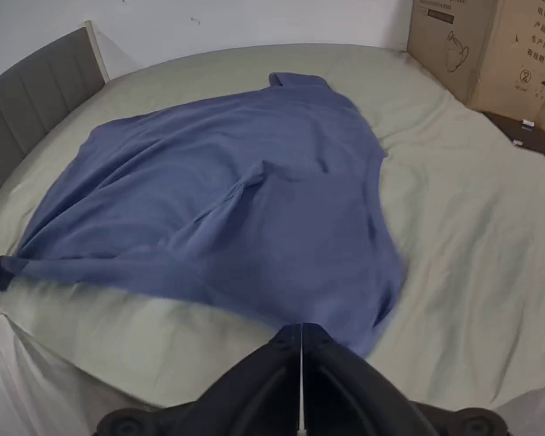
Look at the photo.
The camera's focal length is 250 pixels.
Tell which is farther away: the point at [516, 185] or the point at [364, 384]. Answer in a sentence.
It's the point at [516, 185].
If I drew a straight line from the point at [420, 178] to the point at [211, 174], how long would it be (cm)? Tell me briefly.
Straight line: 29 cm.
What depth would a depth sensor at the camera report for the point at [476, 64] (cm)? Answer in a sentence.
The depth is 40 cm.
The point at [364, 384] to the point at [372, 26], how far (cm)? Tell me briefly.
About 120 cm, straight-line.
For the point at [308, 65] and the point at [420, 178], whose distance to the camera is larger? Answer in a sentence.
The farther one is the point at [308, 65].
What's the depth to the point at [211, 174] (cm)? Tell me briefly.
About 34 cm from the camera.
